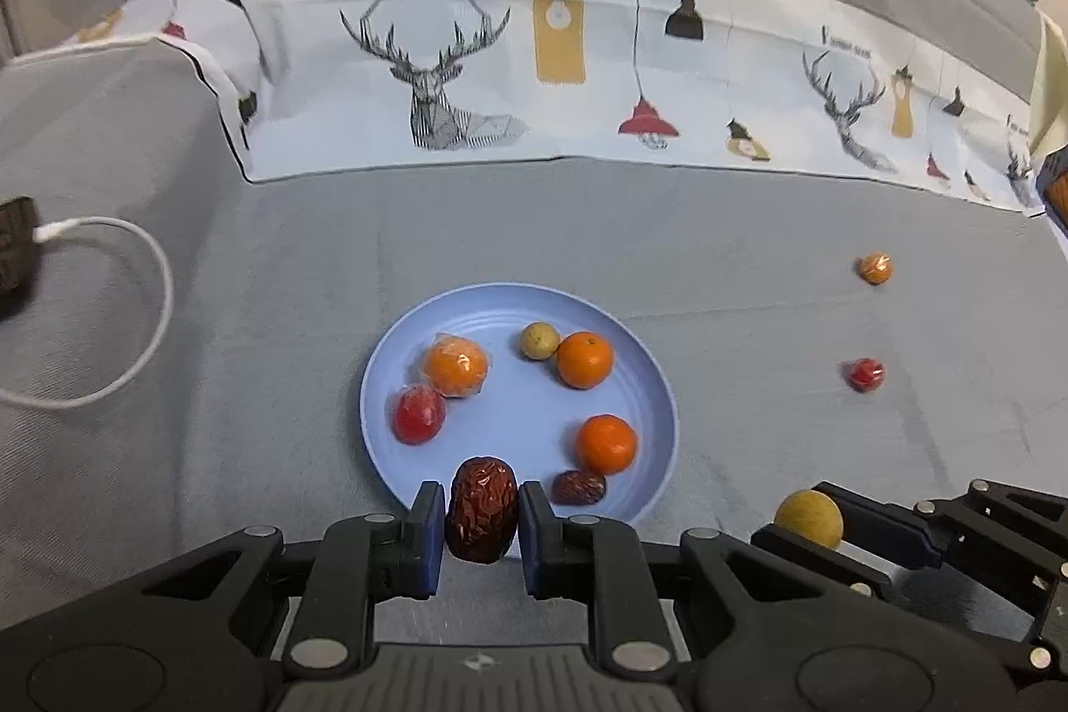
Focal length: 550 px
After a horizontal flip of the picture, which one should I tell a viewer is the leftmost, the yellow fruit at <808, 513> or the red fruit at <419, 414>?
the yellow fruit

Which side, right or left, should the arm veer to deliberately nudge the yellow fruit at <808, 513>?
right

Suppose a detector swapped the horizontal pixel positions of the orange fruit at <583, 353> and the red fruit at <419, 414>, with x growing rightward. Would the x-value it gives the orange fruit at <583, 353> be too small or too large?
too small

